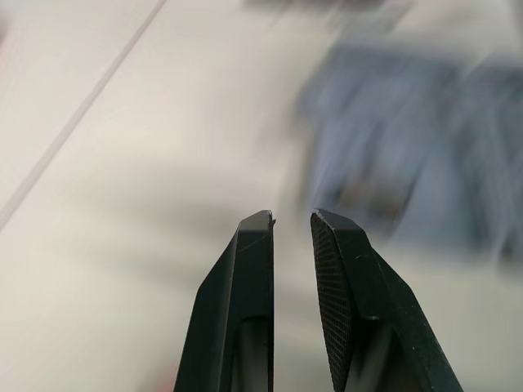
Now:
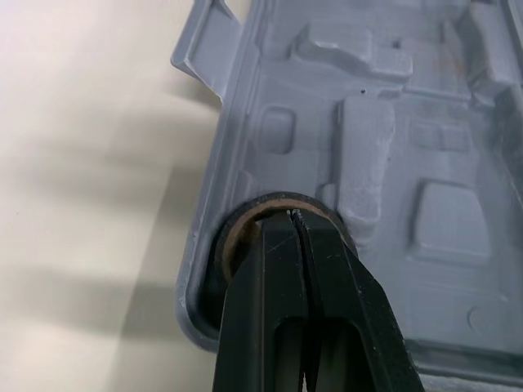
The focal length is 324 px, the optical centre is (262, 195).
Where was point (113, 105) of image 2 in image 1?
[263, 109]
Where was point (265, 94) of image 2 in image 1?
[342, 108]
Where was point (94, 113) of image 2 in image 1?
[254, 112]
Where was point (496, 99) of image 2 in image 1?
[466, 116]
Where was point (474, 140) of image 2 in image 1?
[452, 137]
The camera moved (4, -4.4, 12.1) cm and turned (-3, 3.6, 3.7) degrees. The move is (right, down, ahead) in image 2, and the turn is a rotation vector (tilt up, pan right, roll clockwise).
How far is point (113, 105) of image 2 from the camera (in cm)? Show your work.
In image 1: (263, 109)
Lens distortion: small
With the camera's turn undone = (263, 109) rotated by (3, -3.6, -3.7) degrees = (236, 91)
Disparity in x = 236 − 113 = 123 px
Pixels from centre = 236 − 262 = -26 px
Depth = (focal length × move right − pixels from centre × move ahead) ÷ disparity = (324 × 4 − (-26) × 12.1) ÷ 123 = (1296 − (-314.6)) ÷ 123 = 1610.6 ÷ 123 = 13.1 cm
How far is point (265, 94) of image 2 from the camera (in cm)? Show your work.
In image 1: (342, 108)
Lens distortion: small
With the camera's turn undone = (342, 108) rotated by (3, -3.6, -3.7) degrees = (315, 86)
Disparity in x = 315 − 265 = 50 px
Pixels from centre = 315 − 262 = 53 px
Depth = (focal length × move right − pixels from centre × move ahead) ÷ disparity = (324 × 4 − 53 × 12.1) ÷ 50 = (1296 − 641.3) ÷ 50 = 654.7 ÷ 50 = 13.1 cm
